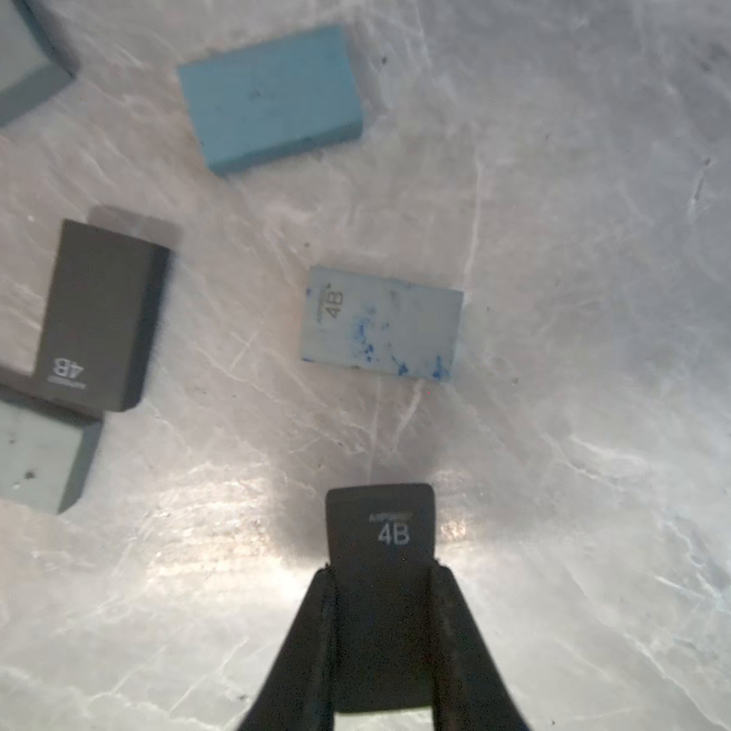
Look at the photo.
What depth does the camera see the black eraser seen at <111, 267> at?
The camera is 109 mm from the black eraser seen at <111, 267>.
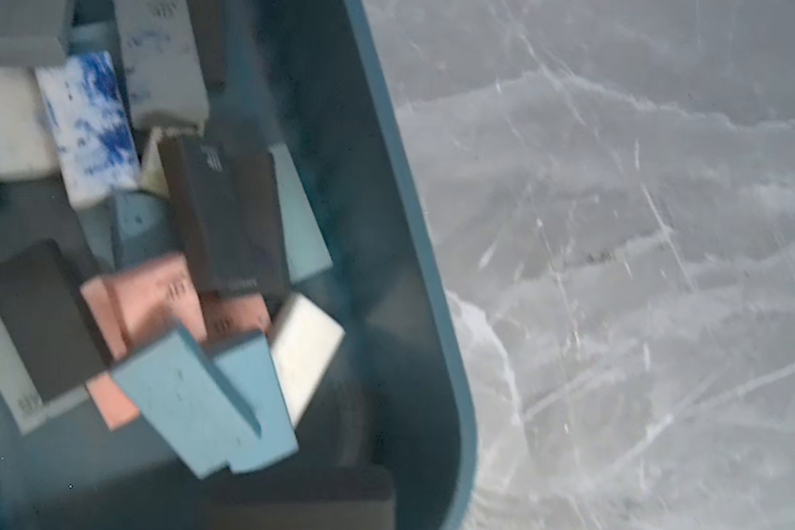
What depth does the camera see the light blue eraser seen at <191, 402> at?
The camera is 189 mm from the light blue eraser seen at <191, 402>.
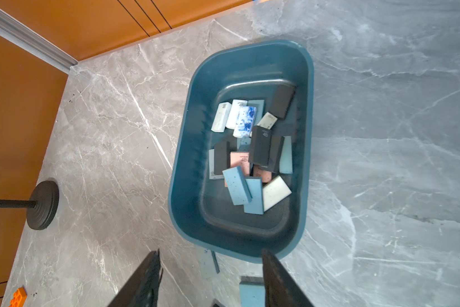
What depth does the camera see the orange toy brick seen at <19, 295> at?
The camera is 434 mm from the orange toy brick seen at <19, 295>.
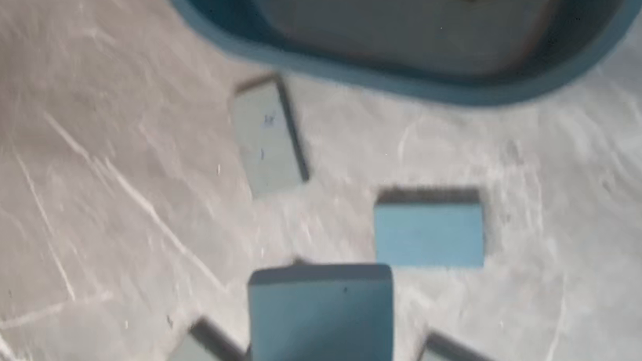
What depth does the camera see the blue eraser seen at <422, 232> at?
The camera is 218 mm from the blue eraser seen at <422, 232>.
